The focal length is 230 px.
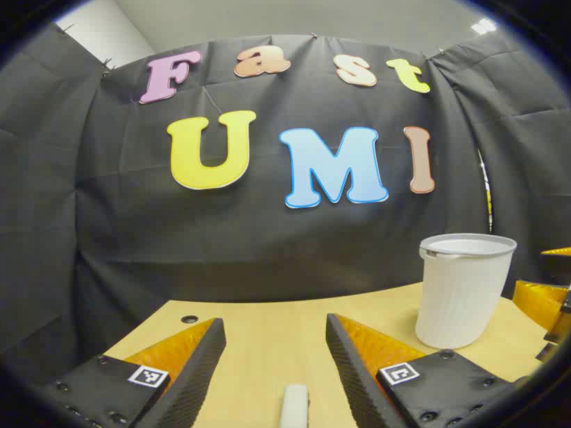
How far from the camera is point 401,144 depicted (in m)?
0.78

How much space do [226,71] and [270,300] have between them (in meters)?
1.08

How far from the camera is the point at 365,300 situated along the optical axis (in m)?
0.70

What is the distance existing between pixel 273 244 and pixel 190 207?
32.1 cm

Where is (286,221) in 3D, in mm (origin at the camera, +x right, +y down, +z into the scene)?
(5, 29, 738)

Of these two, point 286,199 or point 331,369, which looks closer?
point 331,369

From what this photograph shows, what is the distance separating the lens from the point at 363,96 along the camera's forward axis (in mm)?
780

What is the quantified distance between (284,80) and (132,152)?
70.3 cm

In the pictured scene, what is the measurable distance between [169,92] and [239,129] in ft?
1.38

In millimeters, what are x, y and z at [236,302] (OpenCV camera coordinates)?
(-170, 361, 721)

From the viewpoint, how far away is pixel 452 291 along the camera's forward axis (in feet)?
1.09

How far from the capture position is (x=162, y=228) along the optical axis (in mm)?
706

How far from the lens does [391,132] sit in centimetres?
77.9

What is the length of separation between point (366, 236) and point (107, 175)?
106.9 centimetres

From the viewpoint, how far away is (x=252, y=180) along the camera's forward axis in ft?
2.41

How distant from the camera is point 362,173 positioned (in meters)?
0.76

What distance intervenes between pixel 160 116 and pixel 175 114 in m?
0.07

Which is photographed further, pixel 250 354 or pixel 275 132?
pixel 275 132

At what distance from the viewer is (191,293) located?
2.314 feet

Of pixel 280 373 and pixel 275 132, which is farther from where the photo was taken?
pixel 275 132

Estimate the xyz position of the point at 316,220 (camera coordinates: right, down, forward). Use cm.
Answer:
(10.4, 2.4, 74.5)
